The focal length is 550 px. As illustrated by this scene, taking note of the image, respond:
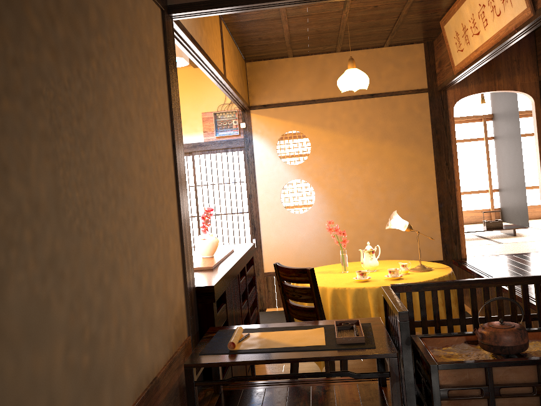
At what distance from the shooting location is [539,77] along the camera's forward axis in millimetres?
6471

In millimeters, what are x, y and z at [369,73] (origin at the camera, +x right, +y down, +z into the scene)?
(1195, -1561, 6645)

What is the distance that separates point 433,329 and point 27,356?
3.42 meters

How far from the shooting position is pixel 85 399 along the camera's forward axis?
5.24 ft

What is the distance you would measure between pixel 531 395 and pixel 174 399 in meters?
1.46

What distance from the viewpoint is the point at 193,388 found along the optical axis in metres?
2.32

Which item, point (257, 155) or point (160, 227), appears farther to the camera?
point (257, 155)

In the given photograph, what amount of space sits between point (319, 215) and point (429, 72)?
2.14 m

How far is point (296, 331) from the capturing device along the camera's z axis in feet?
8.78

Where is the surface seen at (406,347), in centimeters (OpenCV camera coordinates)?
(54, 58, 226)

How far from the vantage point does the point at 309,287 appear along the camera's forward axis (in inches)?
139

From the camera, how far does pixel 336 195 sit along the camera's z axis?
265 inches

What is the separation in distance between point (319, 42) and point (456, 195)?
7.95ft

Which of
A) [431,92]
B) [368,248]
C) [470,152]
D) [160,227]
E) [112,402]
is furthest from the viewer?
[470,152]

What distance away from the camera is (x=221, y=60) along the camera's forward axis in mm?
4731

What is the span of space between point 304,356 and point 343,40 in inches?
183

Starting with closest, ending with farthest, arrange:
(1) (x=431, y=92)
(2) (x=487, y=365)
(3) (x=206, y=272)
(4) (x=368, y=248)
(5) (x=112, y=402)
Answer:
(5) (x=112, y=402)
(2) (x=487, y=365)
(3) (x=206, y=272)
(4) (x=368, y=248)
(1) (x=431, y=92)

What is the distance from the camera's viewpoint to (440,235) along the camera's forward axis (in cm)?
665

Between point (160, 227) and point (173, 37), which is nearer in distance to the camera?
point (160, 227)

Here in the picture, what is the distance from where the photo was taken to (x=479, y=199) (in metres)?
14.8

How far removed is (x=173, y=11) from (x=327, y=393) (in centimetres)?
211

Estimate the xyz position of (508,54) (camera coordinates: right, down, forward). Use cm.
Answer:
(280, -174, 652)

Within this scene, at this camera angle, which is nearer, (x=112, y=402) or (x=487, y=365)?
(x=112, y=402)
